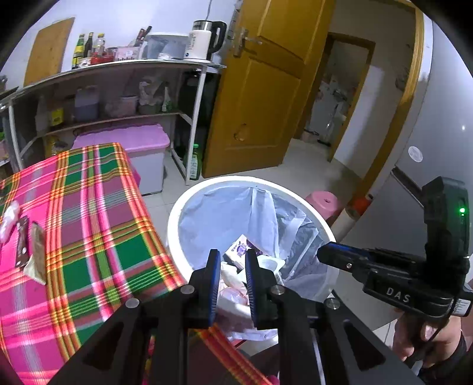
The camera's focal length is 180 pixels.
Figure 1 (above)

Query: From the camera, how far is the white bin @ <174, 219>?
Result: 21.4cm
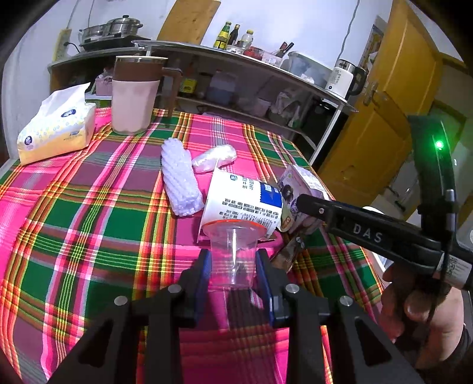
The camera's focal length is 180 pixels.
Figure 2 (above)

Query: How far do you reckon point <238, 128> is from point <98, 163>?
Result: 30.0cm
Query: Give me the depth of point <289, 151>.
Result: 39.7cm
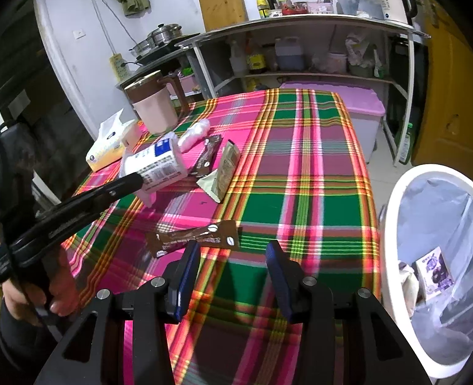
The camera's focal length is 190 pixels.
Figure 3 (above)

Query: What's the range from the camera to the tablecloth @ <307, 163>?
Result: 20.7cm
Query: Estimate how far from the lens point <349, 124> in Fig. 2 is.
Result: 83.6cm
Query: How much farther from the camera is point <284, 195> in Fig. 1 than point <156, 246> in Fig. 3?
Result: 15.5cm
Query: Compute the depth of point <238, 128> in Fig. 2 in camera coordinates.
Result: 38.4cm
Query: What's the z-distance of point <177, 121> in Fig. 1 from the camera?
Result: 114.1cm
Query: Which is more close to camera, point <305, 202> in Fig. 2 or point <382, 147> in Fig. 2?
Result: point <305, 202> in Fig. 2
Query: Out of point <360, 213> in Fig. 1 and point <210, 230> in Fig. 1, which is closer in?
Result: point <210, 230> in Fig. 1
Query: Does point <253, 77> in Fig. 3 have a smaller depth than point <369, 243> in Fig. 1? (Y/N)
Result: N
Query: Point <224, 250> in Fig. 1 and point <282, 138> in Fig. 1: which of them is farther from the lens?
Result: point <282, 138> in Fig. 1
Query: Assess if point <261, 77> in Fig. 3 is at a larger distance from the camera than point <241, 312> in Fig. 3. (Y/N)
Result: Y
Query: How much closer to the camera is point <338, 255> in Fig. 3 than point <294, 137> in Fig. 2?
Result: 111.6cm
